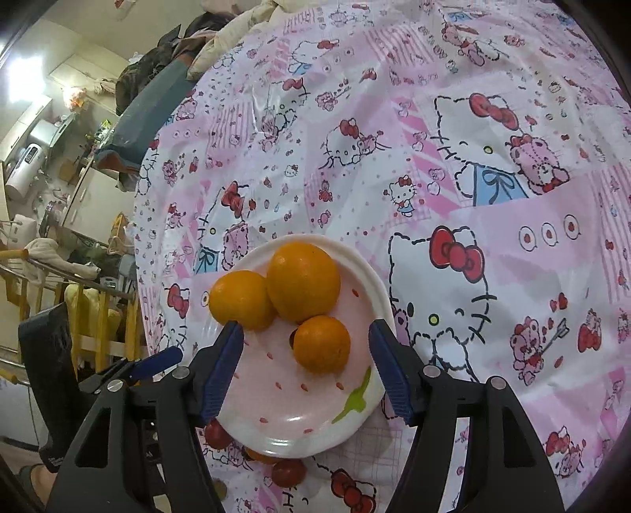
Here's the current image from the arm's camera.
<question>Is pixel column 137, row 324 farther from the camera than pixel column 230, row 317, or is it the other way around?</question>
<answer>pixel column 137, row 324</answer>
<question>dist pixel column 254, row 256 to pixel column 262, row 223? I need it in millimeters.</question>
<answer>40 mm</answer>
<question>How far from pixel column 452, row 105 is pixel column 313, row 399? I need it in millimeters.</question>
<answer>307 mm</answer>
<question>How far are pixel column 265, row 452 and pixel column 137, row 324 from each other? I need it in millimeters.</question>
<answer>1426 mm</answer>
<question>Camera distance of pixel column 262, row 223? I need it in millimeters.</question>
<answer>260 mm</answer>
